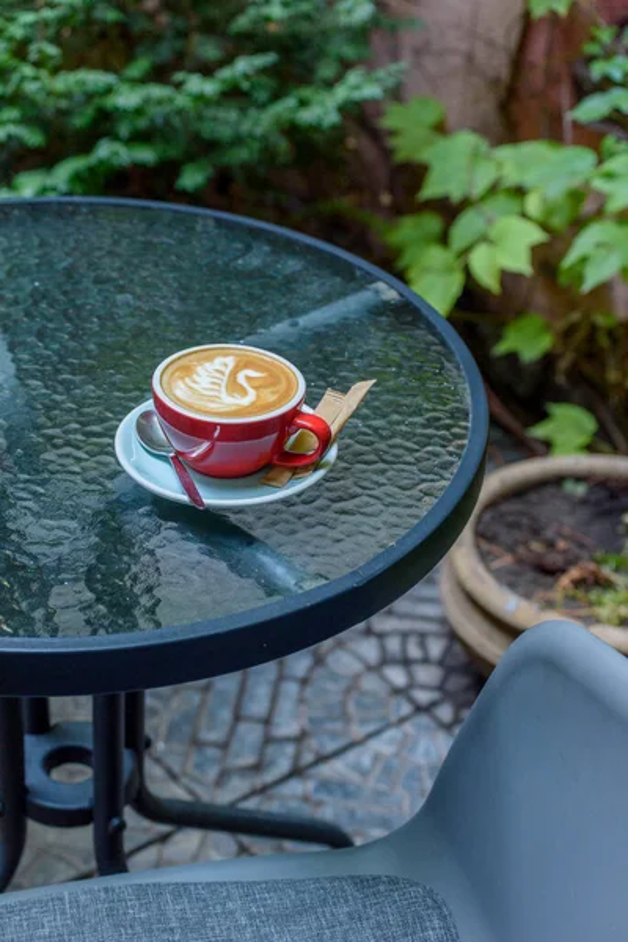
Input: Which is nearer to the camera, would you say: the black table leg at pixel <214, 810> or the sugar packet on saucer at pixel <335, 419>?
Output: The sugar packet on saucer.
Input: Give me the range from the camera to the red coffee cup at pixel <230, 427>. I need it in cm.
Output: 97.1 centimeters.
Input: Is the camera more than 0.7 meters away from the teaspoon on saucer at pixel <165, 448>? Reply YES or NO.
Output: YES.
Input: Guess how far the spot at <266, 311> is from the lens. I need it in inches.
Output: 50.3 inches.
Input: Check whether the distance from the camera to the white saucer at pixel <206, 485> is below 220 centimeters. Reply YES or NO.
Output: YES.
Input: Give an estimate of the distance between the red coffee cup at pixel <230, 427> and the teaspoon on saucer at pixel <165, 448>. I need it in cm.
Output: 7.3 centimeters.
